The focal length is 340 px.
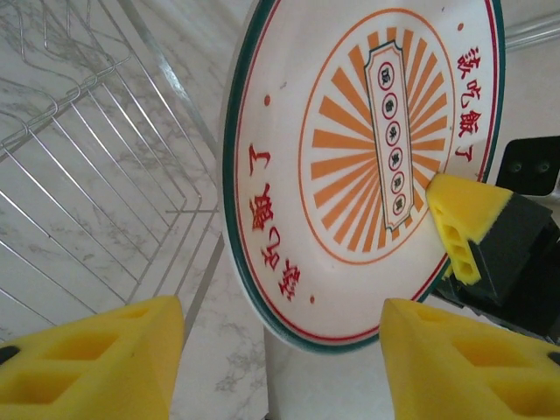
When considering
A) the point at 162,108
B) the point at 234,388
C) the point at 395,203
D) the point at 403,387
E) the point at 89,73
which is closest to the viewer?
the point at 403,387

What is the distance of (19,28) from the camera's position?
341 millimetres

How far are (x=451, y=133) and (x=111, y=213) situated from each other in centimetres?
38.0

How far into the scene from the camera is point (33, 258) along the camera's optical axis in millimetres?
326

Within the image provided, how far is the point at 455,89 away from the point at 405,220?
71mm

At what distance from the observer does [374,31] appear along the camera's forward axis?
12.9cm

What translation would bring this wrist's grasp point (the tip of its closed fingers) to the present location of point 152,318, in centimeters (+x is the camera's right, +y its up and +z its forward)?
(-2.9, 0.5, -1.8)

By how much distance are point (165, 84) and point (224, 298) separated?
1.230 ft

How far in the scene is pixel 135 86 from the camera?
48.2cm

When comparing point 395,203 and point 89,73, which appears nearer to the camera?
point 395,203

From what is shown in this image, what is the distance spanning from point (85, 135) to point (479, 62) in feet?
1.307

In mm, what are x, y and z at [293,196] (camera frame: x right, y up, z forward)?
(5, 4, 125)

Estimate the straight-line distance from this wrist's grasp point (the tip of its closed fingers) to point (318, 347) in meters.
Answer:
0.051

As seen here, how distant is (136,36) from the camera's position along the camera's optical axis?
499 mm

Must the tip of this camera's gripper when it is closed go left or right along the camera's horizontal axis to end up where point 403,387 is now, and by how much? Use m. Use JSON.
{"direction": "right", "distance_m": 0.028}

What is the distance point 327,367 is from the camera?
0.712m

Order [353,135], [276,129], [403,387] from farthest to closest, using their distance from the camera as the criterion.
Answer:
[353,135] > [276,129] > [403,387]

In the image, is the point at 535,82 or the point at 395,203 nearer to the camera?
the point at 395,203

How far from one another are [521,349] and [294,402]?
2.527 ft

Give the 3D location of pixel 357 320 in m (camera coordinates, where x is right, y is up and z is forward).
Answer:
(0.036, -0.051, 0.156)

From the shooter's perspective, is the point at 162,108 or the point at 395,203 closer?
the point at 395,203

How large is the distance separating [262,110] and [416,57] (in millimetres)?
90

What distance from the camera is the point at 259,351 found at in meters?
0.696

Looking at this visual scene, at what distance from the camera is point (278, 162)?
0.115 m

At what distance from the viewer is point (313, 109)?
0.121 metres

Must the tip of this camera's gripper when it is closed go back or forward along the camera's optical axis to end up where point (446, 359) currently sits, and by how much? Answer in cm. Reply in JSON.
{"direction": "back", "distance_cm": 3.4}

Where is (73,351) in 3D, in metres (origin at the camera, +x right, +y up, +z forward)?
(-0.042, -0.029, 0.070)
